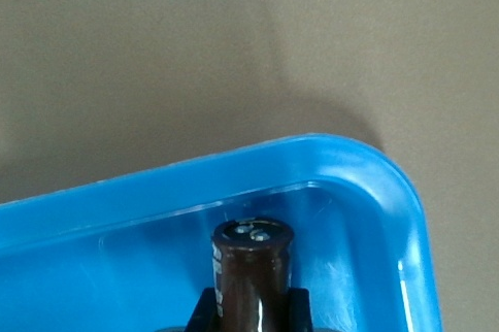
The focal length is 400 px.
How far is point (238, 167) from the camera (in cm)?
12.2
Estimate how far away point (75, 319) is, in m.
0.170
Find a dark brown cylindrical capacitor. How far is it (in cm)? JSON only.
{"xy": [252, 258], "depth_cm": 13.2}
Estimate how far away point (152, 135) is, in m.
0.153
